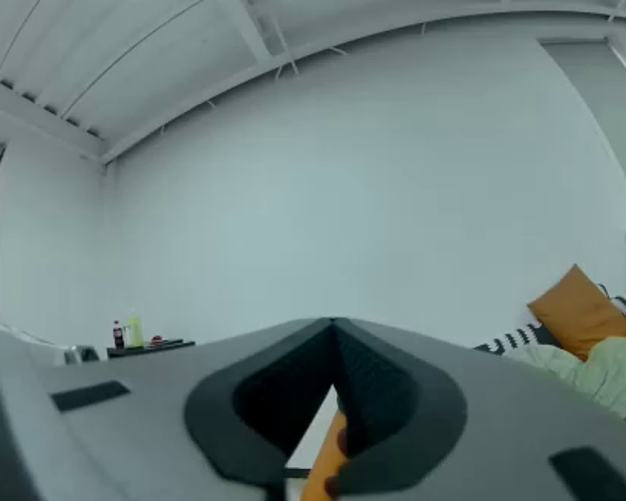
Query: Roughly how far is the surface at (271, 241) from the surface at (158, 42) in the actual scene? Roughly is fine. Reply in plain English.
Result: Straight-line distance, the surface at (271, 241) to the surface at (158, 42): 1.54 metres.
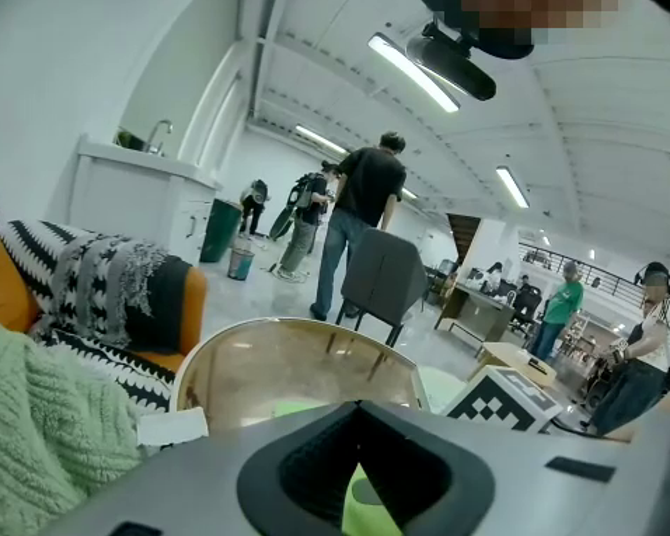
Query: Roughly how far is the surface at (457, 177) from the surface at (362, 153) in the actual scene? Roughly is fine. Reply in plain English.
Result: Straight-line distance, the surface at (457, 177) to the surface at (362, 153): 3.36 metres.
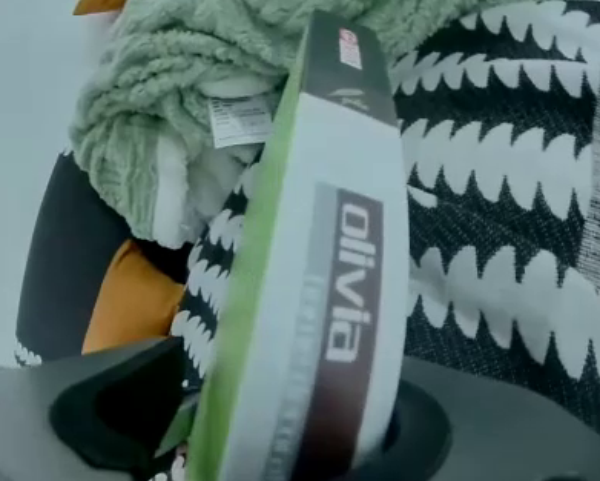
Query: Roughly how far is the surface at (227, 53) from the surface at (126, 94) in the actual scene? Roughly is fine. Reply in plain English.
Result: Straight-line distance, the surface at (227, 53) to the surface at (126, 94): 0.12 metres.
